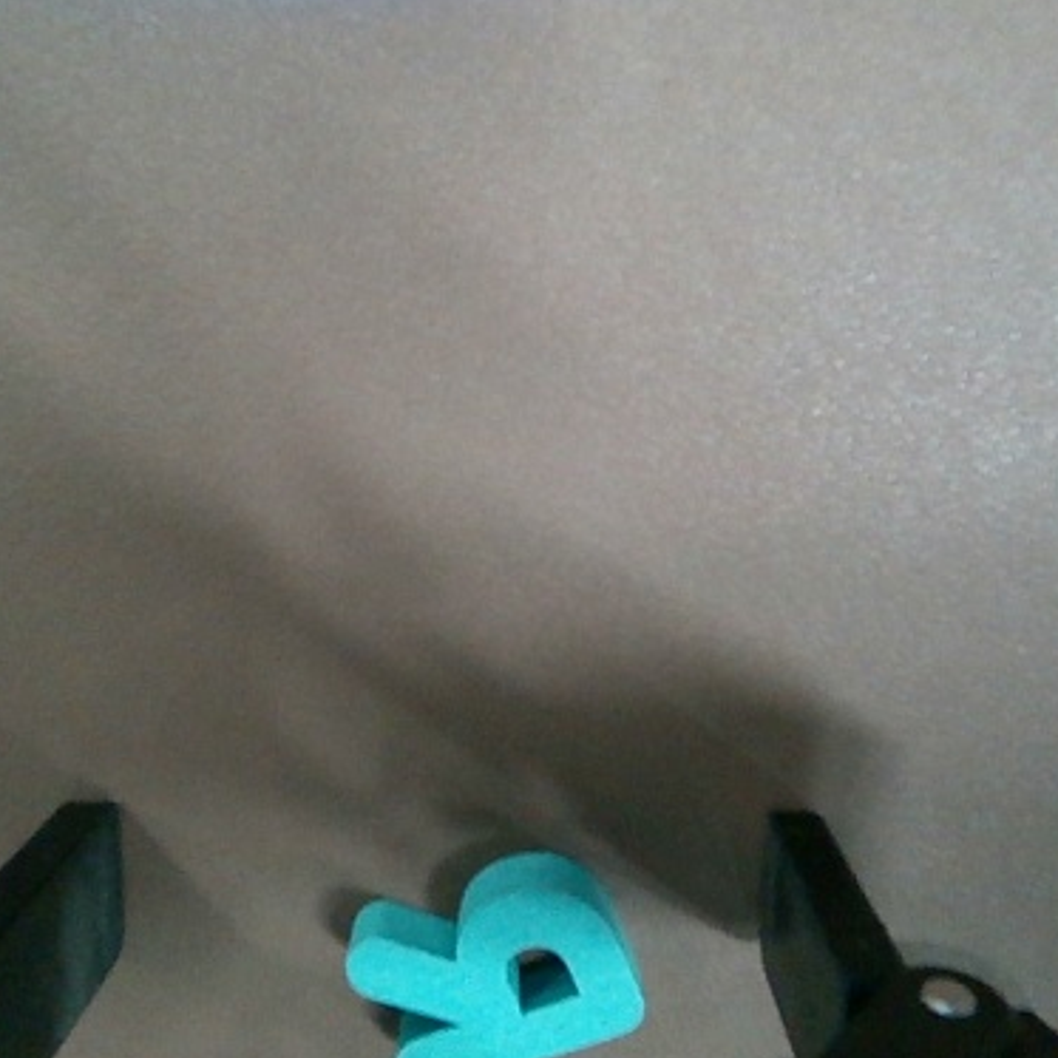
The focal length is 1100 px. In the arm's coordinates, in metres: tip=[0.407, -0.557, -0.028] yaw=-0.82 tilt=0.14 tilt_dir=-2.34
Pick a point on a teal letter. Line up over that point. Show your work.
Teal letter: at (500, 974)
Spot straight below the gripper: (447, 867)
Error right in the image ≈ 0.008 m
Error up in the image ≈ 0.002 m
Image right, in the arm's axes = (cos(yaw), sin(yaw)) = (cos(-0.82), sin(-0.82)) = (0.682, -0.731)
Image up, in the arm's axes = (-sin(yaw), cos(yaw)) = (0.731, 0.682)
Move = error right × image right + error up × image up = 0.008 × (0.682, -0.731) + 0.002 × (0.731, 0.682) = (0.007, -0.004) m
New position = tip + move = (0.407, -0.557) + (0.007, -0.004) = (0.414, -0.561) m
Distance to move = √(0.007² + (-0.004)²) = 0.008 m
Lined up before the move (within 0.02 m)? 0.008 < 0.02, so yes
